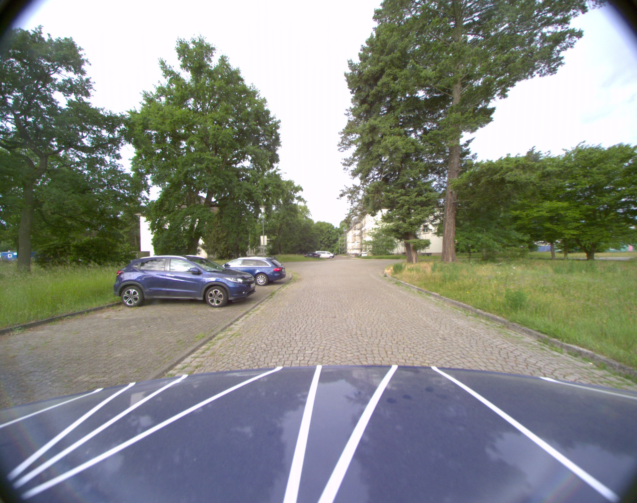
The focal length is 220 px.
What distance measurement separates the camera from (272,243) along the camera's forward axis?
214 feet

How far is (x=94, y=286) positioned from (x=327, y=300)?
25.5 ft

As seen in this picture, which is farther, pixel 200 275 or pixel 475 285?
pixel 475 285

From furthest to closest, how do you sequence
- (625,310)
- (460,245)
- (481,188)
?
1. (460,245)
2. (481,188)
3. (625,310)

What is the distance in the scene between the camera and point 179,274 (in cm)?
827

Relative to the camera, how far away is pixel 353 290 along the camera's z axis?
9827 millimetres

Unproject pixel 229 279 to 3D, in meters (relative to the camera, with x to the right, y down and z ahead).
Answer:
(-2.82, 0.78, 6.98)

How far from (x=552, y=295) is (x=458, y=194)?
11593 millimetres

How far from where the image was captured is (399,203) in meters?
17.9

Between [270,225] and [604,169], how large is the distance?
54.8m

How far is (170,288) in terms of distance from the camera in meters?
6.67

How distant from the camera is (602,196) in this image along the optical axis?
2031 cm

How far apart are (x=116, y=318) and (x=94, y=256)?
24.8m

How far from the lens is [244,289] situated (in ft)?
23.1

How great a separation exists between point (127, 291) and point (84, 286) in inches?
96.9

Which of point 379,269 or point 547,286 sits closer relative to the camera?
point 547,286

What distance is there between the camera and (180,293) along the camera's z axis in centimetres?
669

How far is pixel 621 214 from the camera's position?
20.6m

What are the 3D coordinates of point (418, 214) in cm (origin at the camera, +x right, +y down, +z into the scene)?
(768, -309, 1746)

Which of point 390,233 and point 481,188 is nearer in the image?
point 481,188

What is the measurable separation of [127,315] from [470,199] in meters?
19.6

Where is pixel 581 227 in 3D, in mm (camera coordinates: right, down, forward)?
(25680, -2640, 21959)

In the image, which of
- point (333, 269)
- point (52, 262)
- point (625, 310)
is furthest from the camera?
point (52, 262)
